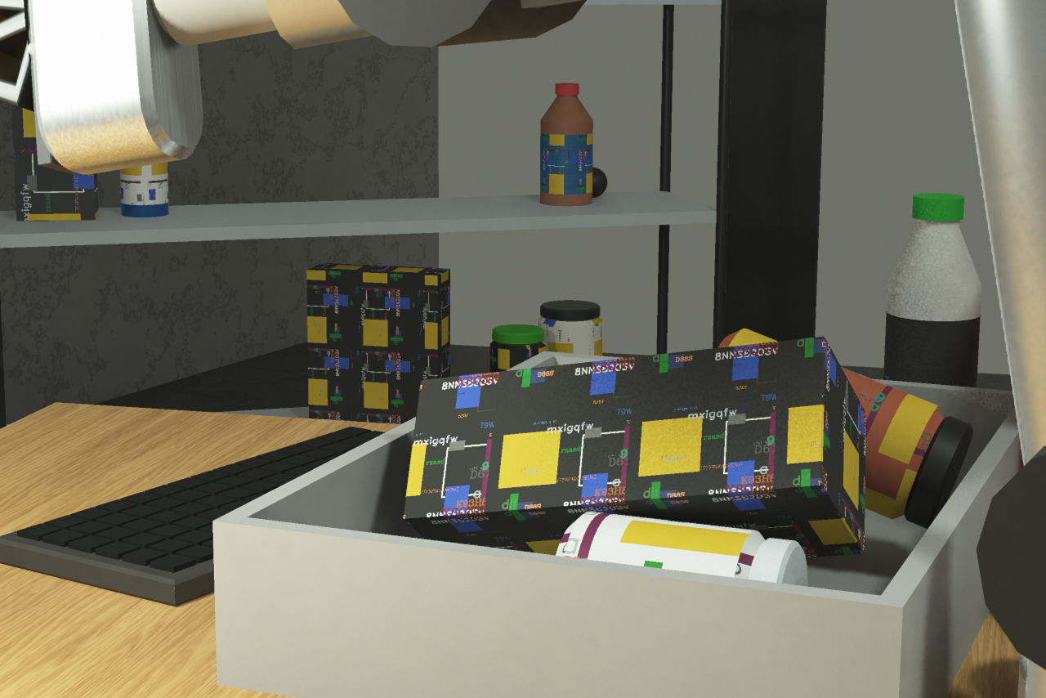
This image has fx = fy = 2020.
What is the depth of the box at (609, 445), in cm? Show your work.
Physical size ≈ 21.7 cm
Endpoints: (412, 444), (864, 447)
Size in pixels = √((864 - 412)² + (447 - 444)²) = 452 px
Depth = focal length · physical size / size in pixels = 2020 · 21.7 / 452 = 97.0 cm
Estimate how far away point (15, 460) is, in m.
1.270
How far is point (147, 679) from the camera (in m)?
0.898
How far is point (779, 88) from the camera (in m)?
3.725
